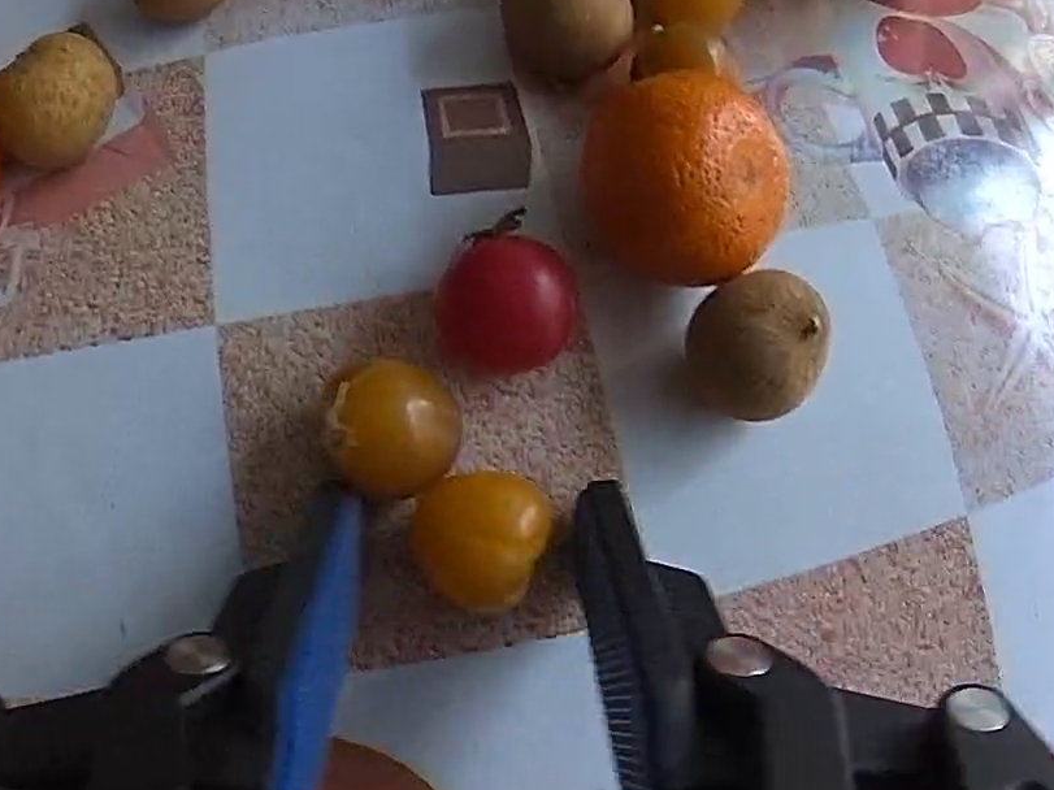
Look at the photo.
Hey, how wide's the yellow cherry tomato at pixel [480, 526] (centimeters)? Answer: 1.9
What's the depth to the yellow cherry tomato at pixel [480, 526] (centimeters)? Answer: 11.0
